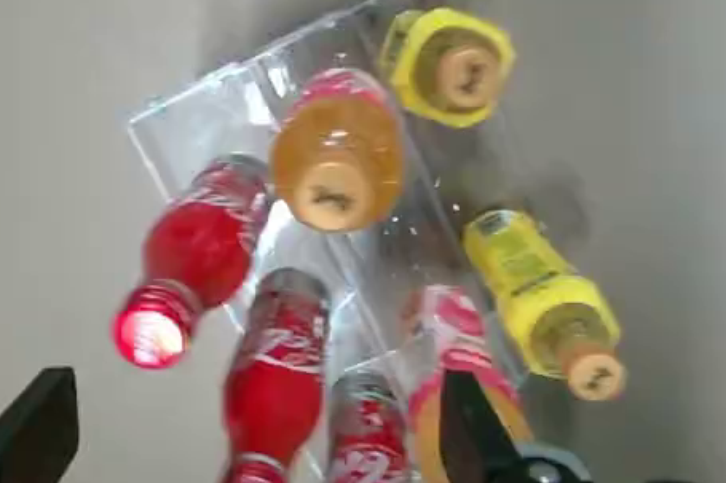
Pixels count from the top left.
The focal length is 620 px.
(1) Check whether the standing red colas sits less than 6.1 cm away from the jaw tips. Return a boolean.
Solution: False
